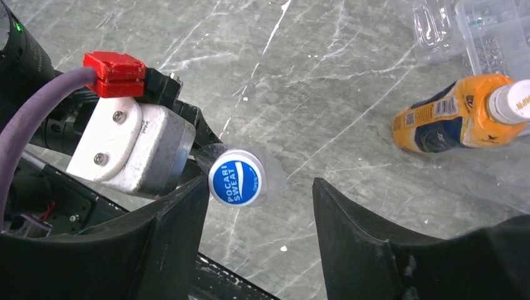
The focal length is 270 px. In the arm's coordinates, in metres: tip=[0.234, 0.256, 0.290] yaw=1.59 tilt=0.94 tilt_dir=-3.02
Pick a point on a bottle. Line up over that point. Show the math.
Bottle: pixel (475, 115)
Where the gripper would land: (259, 182)
Error right in the image: about 0.166 m
Error up in the image: about 0.051 m
Image right, in the arm's axes = (cos(yaw), sin(yaw)) = (cos(1.59), sin(1.59)) = (-0.019, 1.000)
Image up, in the arm's axes = (-sin(yaw), cos(yaw)) = (-1.000, -0.019)
Move = error right * image right + error up * image up = 0.166 * (-0.019, 1.000) + 0.051 * (-1.000, -0.019) = (-0.054, 0.165) m
New position = tip + move = (0.234, 0.256) + (-0.054, 0.165) = (0.180, 0.421) m
Length of the move = sqrt((-0.054)^2 + 0.165^2) = 0.174 m
Lined up before moving (within 0.02 m)? 0.174 >= 0.02, so no
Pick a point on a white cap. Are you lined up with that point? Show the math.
White cap: pixel (509, 102)
Where the gripper would land: (259, 182)
Error right in the image: about 0.172 m
Error up in the image: about 0.055 m
Image right, in the arm's axes = (cos(yaw), sin(yaw)) = (cos(1.59), sin(1.59)) = (-0.019, 1.000)
Image up, in the arm's axes = (-sin(yaw), cos(yaw)) = (-1.000, -0.019)
Move = error right * image right + error up * image up = 0.172 * (-0.019, 1.000) + 0.055 * (-1.000, -0.019) = (-0.058, 0.171) m
New position = tip + move = (0.234, 0.256) + (-0.058, 0.171) = (0.176, 0.427) m
Length of the move = sqrt((-0.058)^2 + 0.171^2) = 0.181 m
Lined up (within 0.02 m)? 0.181 >= 0.02, so no
